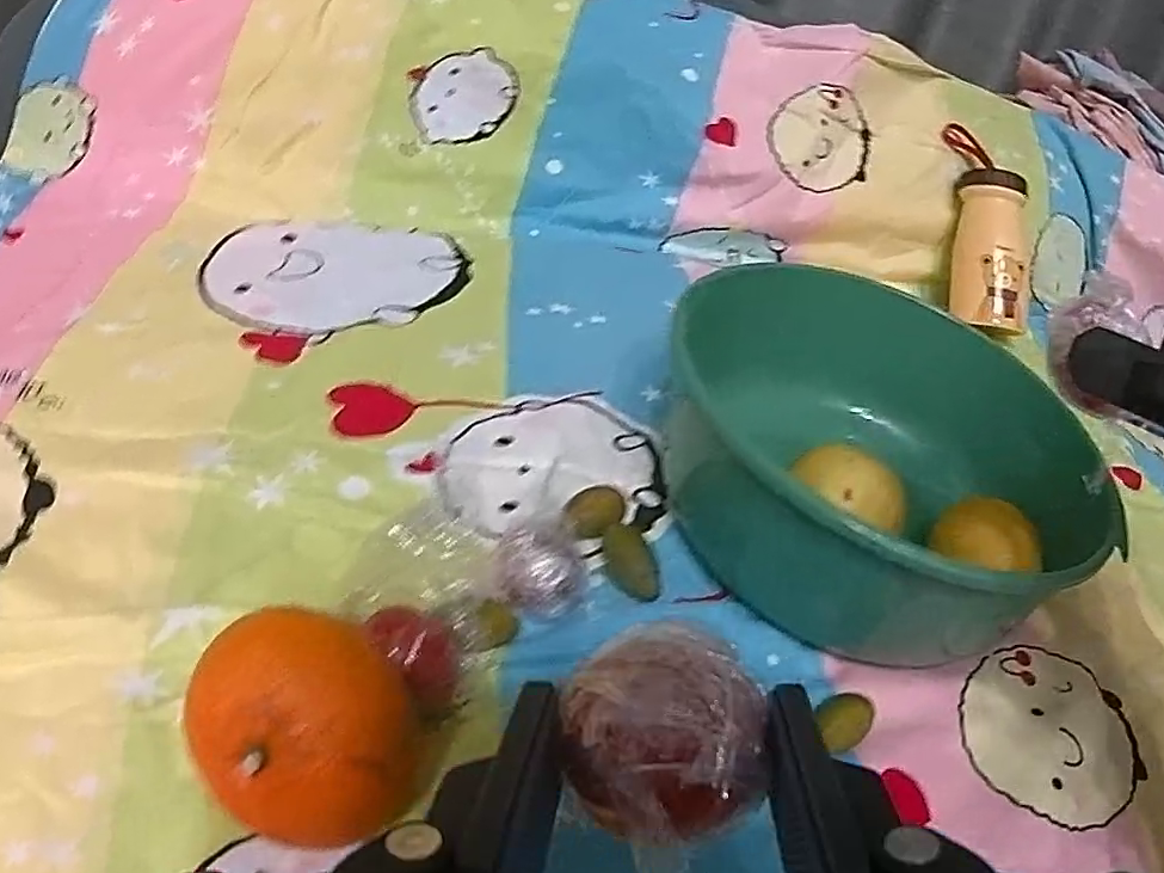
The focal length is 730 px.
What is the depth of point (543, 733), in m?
0.101
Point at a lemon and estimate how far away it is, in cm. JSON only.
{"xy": [847, 475], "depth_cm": 27.0}
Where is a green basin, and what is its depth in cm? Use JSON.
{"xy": [787, 362], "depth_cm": 36.7}
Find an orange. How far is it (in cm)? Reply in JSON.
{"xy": [296, 718], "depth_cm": 15.0}
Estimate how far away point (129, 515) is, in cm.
22.4
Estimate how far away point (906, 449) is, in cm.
38.1
